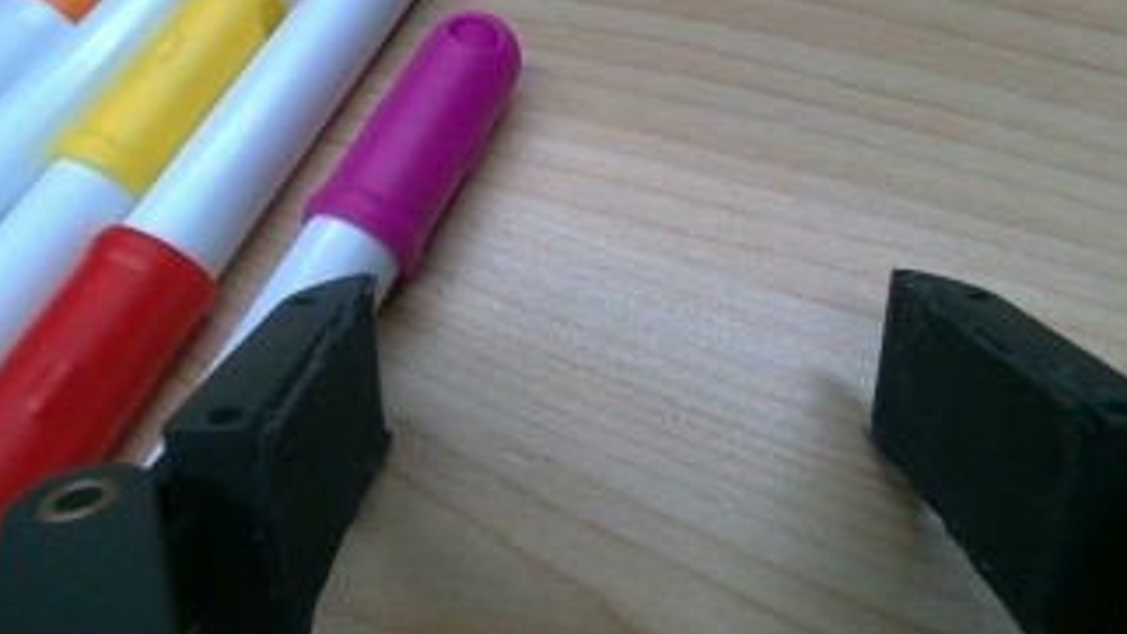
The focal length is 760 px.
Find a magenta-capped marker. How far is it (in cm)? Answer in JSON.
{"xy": [376, 208], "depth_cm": 10.7}
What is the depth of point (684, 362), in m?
0.111
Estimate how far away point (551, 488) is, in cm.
10.2
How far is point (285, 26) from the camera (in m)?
0.127
